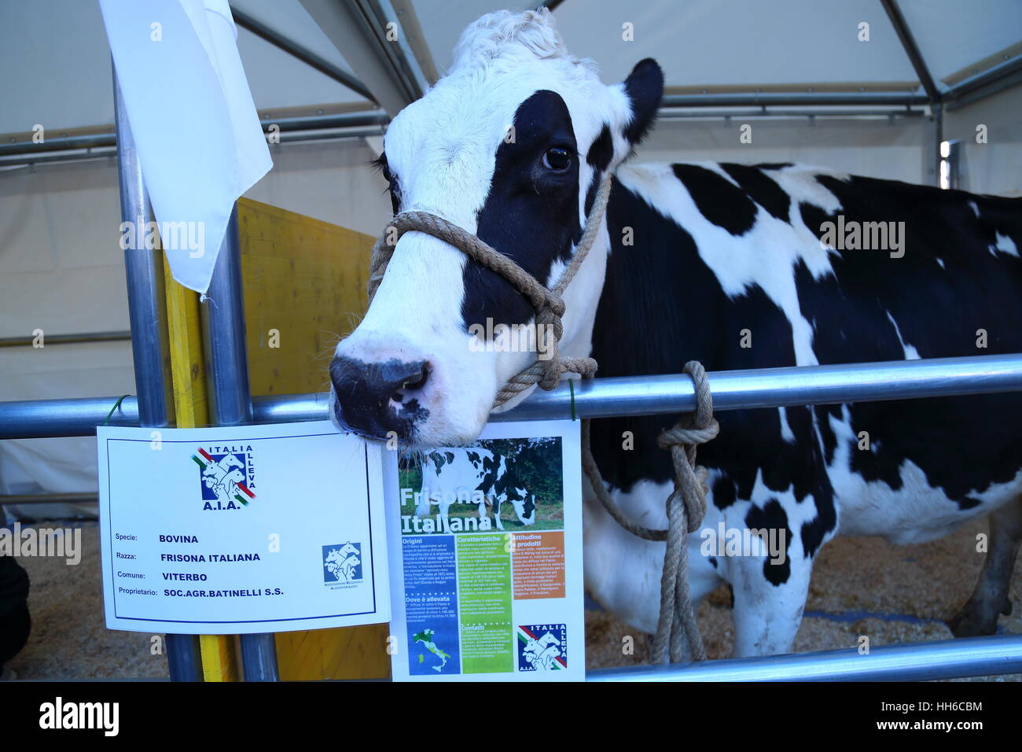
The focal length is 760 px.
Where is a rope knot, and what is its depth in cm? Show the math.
Location: (688, 435)
Endpoints: (656, 441), (719, 429)
Size in the image = sqrt((719 - 656)**2 + (441 - 429)**2) = 64 px
Physical size ~ 7.6 cm
Depth = focal length * physical size / size in the image = 760 * 7.6 / 64 = 90.2 cm
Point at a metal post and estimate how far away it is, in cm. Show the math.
Location: (150, 337)
Endpoints: (113, 75), (187, 680)
Size in the image = sqrt((187 - 113)**2 + (680 - 75)**2) = 610 px
Physical size ~ 66.4 cm
Depth = focal length * physical size / size in the image = 760 * 66.4 / 610 = 82.7 cm
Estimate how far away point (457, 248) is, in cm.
90.6
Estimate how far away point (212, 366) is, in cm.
84.3
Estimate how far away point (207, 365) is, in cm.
84.6
